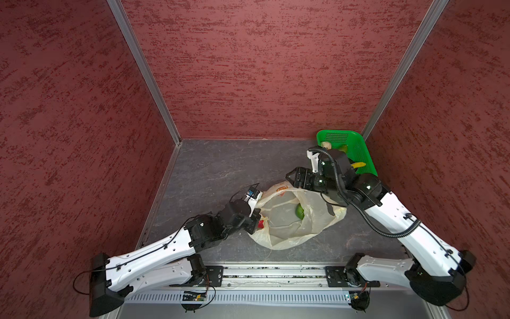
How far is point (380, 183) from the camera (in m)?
0.46
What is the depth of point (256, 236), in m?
0.66
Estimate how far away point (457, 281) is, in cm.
36.7
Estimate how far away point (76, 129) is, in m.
0.58
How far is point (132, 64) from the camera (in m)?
0.85
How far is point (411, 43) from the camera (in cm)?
83.6
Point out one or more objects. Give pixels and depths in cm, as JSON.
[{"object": "perforated cable duct", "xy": [170, 297], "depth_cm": 71.2}, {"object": "aluminium base rail", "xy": [302, 276], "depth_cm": 76.6}]
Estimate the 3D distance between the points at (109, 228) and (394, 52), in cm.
138.5
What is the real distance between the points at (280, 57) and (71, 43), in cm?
72.2
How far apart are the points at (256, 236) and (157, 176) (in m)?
0.69
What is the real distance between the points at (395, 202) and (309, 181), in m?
0.22
